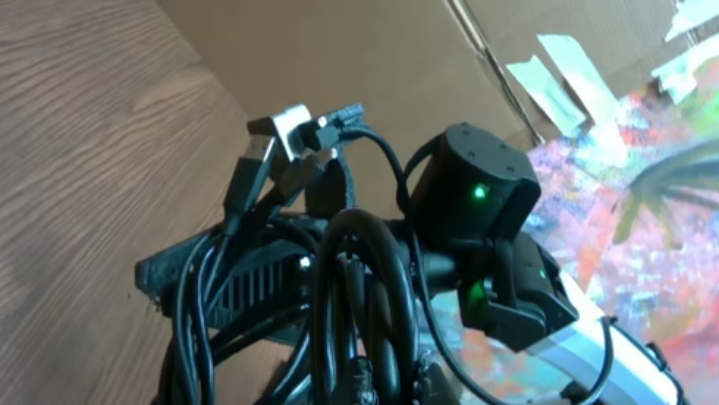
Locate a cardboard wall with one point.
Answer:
(342, 22)

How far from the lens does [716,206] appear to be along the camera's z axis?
37.88 inches

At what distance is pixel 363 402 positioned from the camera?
0.07 m

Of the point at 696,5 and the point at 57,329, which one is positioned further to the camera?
the point at 696,5

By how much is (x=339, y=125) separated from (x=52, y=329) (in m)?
0.34

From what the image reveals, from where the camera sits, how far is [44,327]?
43.3cm

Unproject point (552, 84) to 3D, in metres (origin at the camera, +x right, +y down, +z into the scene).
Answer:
(0.357, -0.218, 0.856)

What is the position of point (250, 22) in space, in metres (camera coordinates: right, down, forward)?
(-0.186, -0.309, 0.844)

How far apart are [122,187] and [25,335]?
0.688ft

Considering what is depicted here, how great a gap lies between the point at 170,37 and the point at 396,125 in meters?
0.42

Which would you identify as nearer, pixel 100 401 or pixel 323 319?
pixel 323 319

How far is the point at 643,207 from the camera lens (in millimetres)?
979

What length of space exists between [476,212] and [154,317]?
1.307 feet

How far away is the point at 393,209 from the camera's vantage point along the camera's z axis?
1.01m

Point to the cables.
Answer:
[283, 314]

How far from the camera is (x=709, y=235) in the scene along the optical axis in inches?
39.51

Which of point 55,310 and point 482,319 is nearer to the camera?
point 482,319

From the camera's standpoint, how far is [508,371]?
129.1 cm

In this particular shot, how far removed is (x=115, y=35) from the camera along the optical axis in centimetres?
70.3
